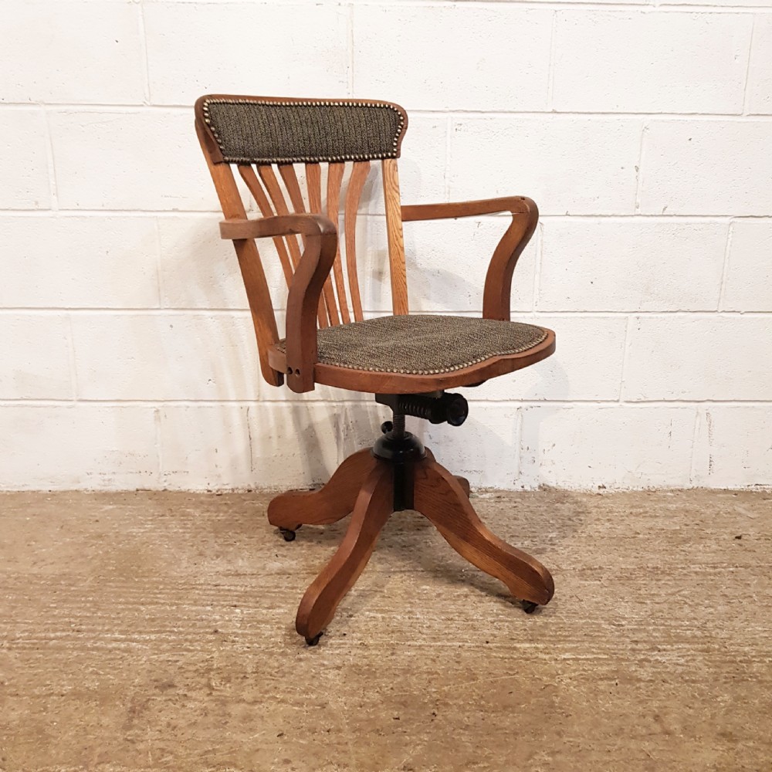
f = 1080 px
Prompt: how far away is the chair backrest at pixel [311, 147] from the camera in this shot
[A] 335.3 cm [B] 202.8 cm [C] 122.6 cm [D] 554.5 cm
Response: B

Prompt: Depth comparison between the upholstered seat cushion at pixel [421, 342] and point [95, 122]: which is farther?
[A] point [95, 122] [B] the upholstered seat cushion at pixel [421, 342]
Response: A

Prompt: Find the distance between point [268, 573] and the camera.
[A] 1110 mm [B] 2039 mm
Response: B

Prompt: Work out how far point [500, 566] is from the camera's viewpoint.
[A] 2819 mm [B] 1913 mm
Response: B

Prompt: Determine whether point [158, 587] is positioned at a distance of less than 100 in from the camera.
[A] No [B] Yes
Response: B

